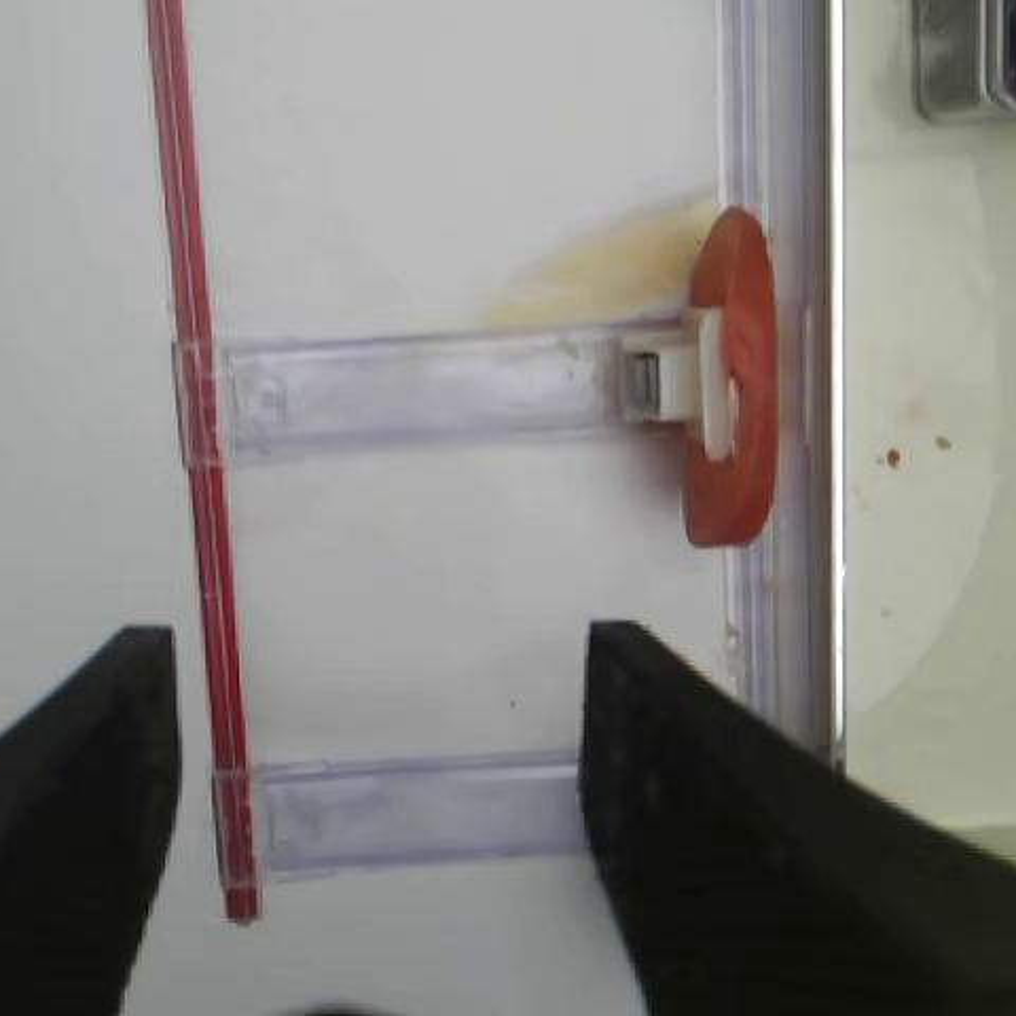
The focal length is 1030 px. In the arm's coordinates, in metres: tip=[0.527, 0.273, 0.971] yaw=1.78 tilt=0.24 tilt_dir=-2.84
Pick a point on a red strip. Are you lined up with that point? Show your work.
Red strip: pixel (219, 688)
Going straight down, the gripper lands at: (385, 463)
Gap right in the picture ~ -0.053 m
Gap up in the picture ~ -0.074 m
Picture right, in the arm's axes = (cos(yaw), sin(yaw)) = (cos(1.78), sin(1.78)) = (-0.208, 0.978)
Picture up, in the arm's axes = (-sin(yaw), cos(yaw)) = (-0.978, -0.208)
Move = gap right * picture right + gap up * picture up = -0.053 * (-0.208, 0.978) + (-0.074) * (-0.978, -0.208) = (0.083, -0.036) m
Target = tip + move = (0.527, 0.273) + (0.083, -0.036) = (0.610, 0.237) m
Distance to move = sqrt(0.083**2 + (-0.036)**2) = 0.090 m
Lined up (within 0.02 m)? 0.090 >= 0.02, so no
